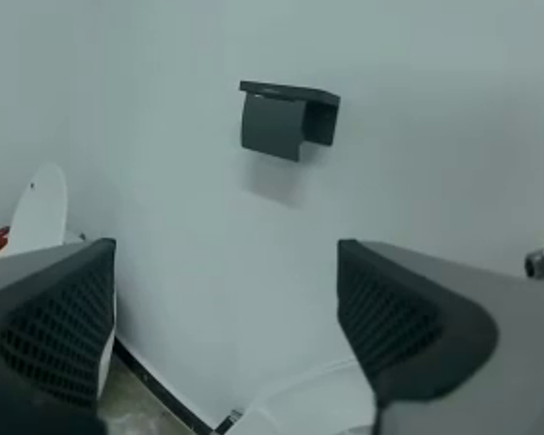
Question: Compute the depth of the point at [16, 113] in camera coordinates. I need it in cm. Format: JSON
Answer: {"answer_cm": 87.3}

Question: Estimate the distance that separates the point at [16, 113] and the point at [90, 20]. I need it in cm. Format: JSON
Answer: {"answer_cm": 53.7}

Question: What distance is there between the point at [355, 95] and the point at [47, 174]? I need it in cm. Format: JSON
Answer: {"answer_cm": 76.1}

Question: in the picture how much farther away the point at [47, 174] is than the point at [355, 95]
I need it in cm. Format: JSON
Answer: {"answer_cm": 10.9}

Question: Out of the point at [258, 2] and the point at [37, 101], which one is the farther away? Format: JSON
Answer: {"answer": "point at [37, 101]"}

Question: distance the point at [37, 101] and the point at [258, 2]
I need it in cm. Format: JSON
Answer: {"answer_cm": 103.0}

